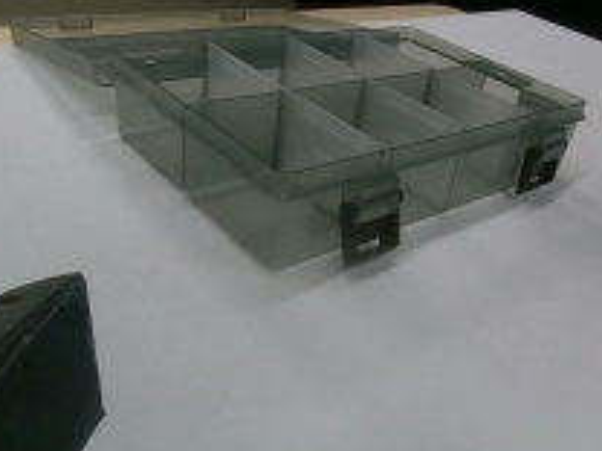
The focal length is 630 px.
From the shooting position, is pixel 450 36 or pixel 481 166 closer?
pixel 481 166

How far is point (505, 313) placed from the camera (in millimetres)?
222

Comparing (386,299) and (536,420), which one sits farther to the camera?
(386,299)

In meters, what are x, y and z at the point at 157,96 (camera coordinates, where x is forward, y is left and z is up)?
(0.251, 0.056, 0.050)

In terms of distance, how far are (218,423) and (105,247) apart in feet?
0.290

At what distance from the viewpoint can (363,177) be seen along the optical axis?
21.9 cm

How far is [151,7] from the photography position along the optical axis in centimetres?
168.9

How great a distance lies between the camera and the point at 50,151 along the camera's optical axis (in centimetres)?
28.0

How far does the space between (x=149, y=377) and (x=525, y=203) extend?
20.0 centimetres

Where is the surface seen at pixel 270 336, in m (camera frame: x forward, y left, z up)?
(0.197, 0.009, -0.035)

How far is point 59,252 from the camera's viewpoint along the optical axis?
0.221m

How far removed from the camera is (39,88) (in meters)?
0.336

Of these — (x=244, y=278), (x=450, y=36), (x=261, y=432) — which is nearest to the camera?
(x=261, y=432)

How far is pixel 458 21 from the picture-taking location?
0.595 metres

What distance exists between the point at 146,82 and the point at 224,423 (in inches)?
5.89

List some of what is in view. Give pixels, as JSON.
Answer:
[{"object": "clear compartment box", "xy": [334, 122]}]

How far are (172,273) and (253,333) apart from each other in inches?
1.56

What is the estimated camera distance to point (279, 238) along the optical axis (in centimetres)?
21.9
